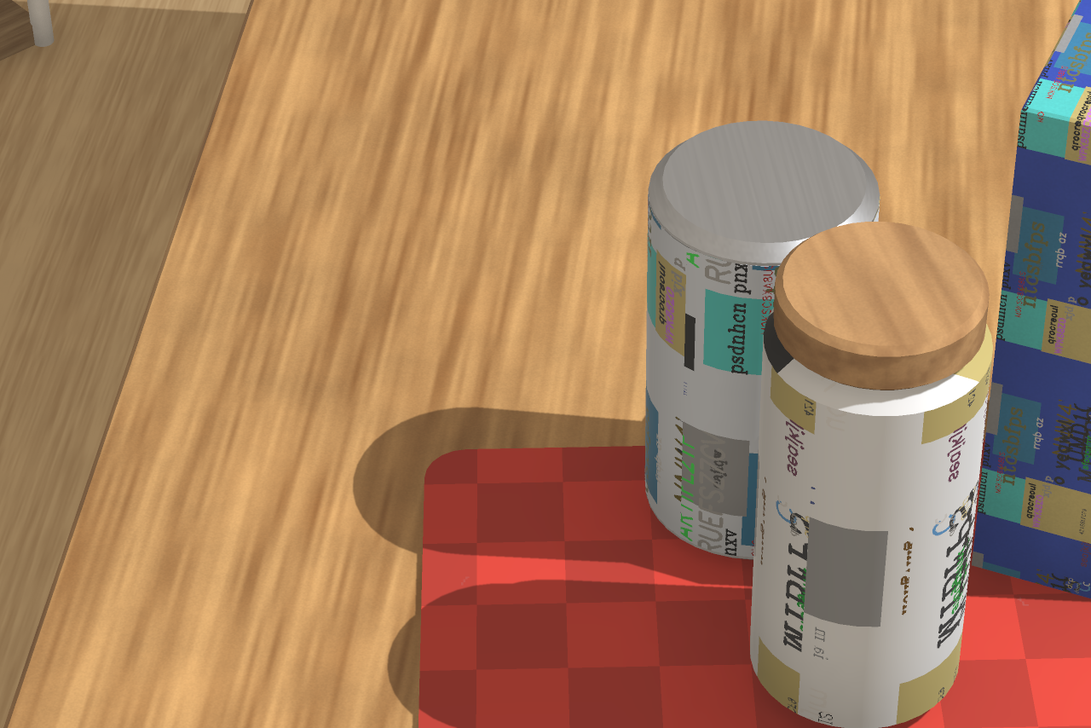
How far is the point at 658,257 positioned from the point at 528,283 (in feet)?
0.55

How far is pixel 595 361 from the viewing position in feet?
3.26

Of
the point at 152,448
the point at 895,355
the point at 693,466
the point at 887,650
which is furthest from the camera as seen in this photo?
the point at 152,448

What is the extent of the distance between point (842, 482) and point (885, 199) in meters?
0.28

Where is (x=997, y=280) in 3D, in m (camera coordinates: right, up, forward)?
(0.153, 0.028, 1.023)

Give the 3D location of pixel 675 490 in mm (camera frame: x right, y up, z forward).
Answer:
(39, -38, 909)

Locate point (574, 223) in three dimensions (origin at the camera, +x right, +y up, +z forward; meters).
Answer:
(0.010, 0.049, 1.051)

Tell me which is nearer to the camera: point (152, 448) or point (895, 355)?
point (895, 355)

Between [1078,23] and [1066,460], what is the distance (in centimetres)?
12.8

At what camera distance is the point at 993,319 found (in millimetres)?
1008

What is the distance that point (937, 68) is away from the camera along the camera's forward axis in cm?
111.9

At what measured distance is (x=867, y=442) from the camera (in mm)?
787

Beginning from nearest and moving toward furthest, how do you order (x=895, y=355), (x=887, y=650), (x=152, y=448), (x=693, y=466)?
1. (x=895, y=355)
2. (x=887, y=650)
3. (x=693, y=466)
4. (x=152, y=448)

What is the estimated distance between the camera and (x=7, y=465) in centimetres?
195.8

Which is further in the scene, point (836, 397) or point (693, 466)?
point (693, 466)

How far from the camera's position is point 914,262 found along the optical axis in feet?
2.61

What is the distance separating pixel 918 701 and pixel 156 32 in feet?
5.16

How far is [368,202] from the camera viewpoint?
1.06 metres

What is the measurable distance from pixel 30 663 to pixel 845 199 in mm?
275

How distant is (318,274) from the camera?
103.1 centimetres

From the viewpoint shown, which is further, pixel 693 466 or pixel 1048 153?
pixel 693 466

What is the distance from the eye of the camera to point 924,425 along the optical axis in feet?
2.58

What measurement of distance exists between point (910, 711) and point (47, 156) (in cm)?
145.7
